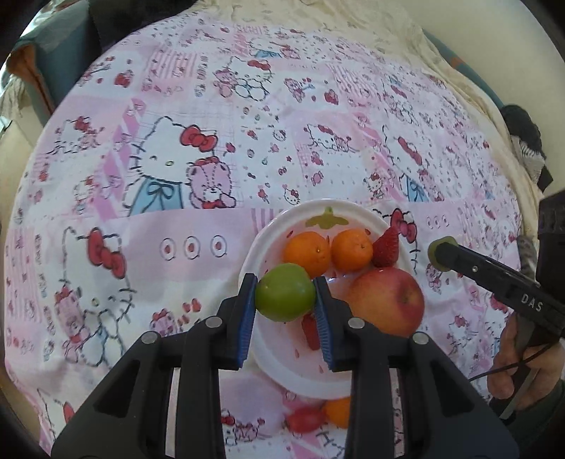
How much depth separates the white plate at (271, 367) from the strawberry at (386, 244)? Report lengths in cm. Just the number. 5.6
Looking at this photo, what's the depth of pixel (109, 233)? Report lengths in cm. Just the number. 14.0
What's the distance from my viewpoint to the green lime at (284, 292)? Report lengths in cm. Just the number. 10.1
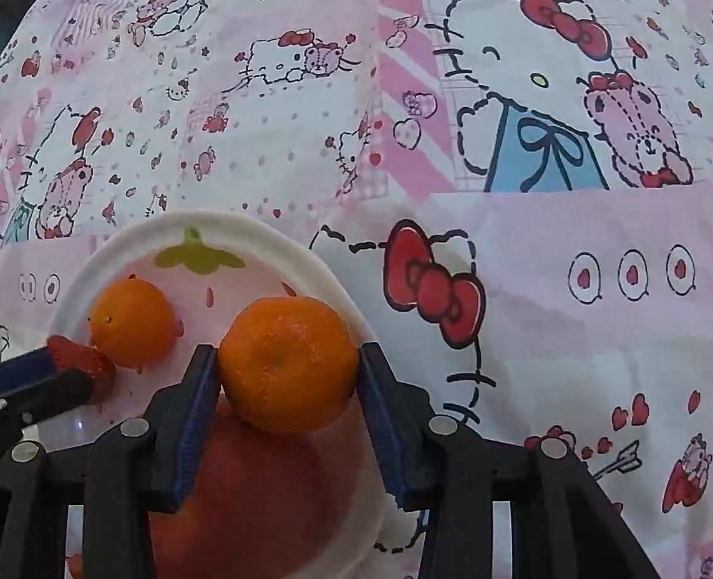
How much depth separates pixel (295, 516) from pixel (185, 115)? Report lengths in cm. Just the number. 8.4
Looking at this photo, what's the depth of the mandarin at (288, 363)? Report lengths in cm. Just the number. 10.0
What's the distance from my viewpoint to the apple at (251, 516)? Report lengths in cm. Just the number. 9.6
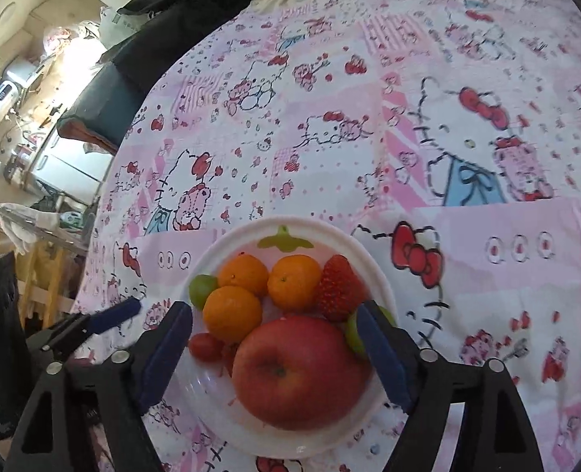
How much depth separates the strawberry at (338, 289) from pixel (83, 84)? Report lengths in cm. Just the number. 149.2
Looking at this photo, what's the depth of the apple at (301, 372)? Report lengths in cm. Just the number. 12.3
What's the distance from my viewpoint to pixel (314, 299)? Report lengths in cm. Just the number. 17.5
